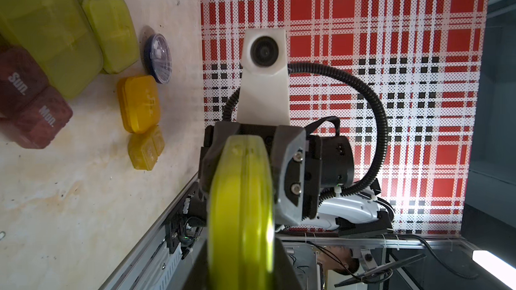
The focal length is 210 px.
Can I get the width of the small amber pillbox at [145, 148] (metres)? My estimate is 0.057 metres.
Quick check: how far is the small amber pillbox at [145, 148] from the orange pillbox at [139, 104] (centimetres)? Approximately 5.7 centimetres.
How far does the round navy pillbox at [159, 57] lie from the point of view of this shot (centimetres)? Looks like 34.2 centimetres.
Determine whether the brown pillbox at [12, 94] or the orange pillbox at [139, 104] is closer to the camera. Should be the brown pillbox.
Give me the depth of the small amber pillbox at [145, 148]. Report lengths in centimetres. I'd estimate 29.0 centimetres.
